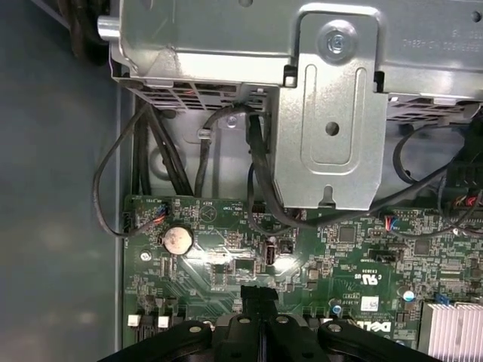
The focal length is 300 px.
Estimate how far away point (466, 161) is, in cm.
16.3
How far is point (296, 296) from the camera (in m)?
0.225
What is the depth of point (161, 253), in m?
0.219
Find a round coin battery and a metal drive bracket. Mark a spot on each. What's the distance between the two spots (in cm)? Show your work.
Round coin battery: pixel (178, 239), depth ≈ 21.2 cm
Metal drive bracket: pixel (331, 112), depth ≈ 13.1 cm
Gap across the image ≈ 11.0 cm
Depth gap = 21.2 − 13.1 = 8.1 cm
Total distance = √(gap across the image² + depth gap²) = √(11.0² + 8.1²) = 13.7 cm
